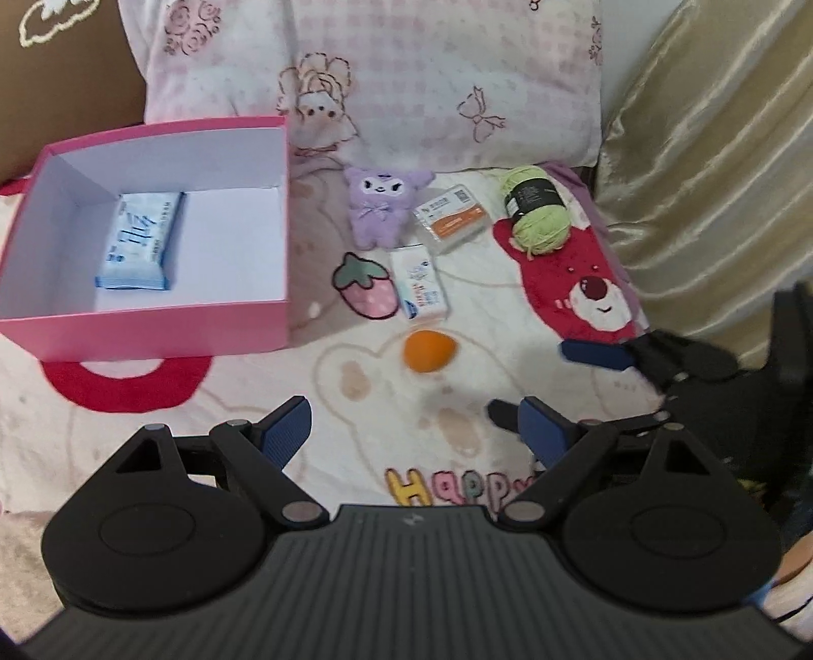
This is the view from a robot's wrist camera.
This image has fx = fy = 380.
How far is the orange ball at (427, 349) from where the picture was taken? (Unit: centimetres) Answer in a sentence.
Seen from the camera, the orange ball at (427, 349) lies at a depth of 35.5 cm.
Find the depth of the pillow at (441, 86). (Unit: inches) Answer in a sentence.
The depth of the pillow at (441, 86) is 15.9 in.
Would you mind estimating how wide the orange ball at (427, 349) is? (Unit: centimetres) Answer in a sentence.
For the orange ball at (427, 349), the width is 5.1 cm.
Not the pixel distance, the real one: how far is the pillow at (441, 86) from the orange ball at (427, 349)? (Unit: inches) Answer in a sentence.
The distance separating the pillow at (441, 86) and the orange ball at (427, 349) is roughly 12.5 in.
